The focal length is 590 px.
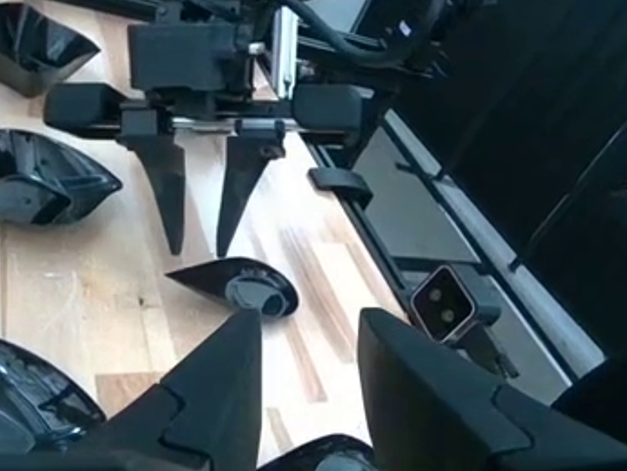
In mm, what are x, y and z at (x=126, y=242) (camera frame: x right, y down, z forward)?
(-122, 5, 373)

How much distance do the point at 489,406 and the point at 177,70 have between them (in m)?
0.259

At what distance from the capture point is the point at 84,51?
46.7 cm

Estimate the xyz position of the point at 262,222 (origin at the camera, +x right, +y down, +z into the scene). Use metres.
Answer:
(-0.040, -0.010, 0.453)

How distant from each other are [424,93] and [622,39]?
35.52 inches

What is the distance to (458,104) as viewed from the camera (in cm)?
257.6

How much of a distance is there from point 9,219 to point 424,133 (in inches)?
100.54

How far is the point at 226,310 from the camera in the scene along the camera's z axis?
1.212ft

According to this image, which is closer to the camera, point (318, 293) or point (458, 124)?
point (318, 293)

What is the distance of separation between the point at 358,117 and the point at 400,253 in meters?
1.824

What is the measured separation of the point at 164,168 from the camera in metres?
0.350

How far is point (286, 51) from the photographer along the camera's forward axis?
0.638 metres

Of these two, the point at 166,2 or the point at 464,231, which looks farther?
the point at 464,231

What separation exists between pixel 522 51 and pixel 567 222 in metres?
0.682

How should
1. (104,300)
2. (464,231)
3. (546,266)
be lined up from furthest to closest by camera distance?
(464,231), (546,266), (104,300)

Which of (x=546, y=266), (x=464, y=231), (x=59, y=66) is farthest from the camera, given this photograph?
(x=464, y=231)

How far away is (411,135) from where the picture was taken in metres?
2.789

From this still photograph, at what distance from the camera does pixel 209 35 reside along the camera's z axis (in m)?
0.288

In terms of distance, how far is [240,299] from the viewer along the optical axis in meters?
0.367

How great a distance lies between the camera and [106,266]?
35.1 centimetres

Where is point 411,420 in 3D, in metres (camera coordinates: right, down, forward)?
(0.013, 0.025, 0.081)

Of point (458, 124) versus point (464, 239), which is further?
point (458, 124)

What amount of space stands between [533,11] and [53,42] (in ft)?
7.174
